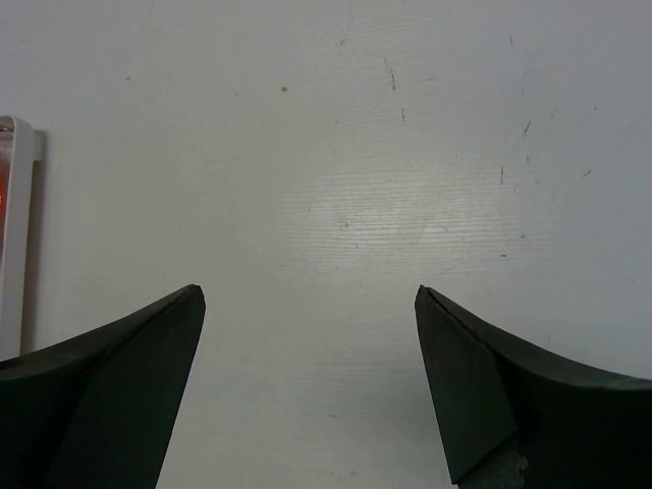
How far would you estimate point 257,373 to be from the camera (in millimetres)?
395

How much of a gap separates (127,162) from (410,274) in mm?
347

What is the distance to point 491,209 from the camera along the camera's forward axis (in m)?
0.34

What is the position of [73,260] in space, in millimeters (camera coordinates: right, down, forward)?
(-305, 12, 478)

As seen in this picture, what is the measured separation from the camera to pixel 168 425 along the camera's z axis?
11.7 centimetres

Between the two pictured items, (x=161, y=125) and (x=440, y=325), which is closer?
(x=440, y=325)

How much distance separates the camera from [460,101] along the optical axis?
353 mm

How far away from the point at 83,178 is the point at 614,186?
1.815 feet

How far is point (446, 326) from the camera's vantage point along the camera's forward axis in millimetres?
113

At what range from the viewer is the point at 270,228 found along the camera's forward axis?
40.1 centimetres

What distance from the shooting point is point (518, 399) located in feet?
0.23

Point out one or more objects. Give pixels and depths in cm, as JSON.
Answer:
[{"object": "matte white table", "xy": [408, 153], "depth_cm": 36.4}]

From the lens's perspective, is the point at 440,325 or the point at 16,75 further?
the point at 16,75

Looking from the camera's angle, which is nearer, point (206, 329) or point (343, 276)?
point (343, 276)

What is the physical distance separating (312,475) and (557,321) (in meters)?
0.26

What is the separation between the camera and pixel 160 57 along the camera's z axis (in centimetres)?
45.9

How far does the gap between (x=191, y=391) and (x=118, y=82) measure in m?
0.37

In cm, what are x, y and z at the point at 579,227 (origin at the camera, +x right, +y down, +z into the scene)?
(20.3, -1.8, 31.8)
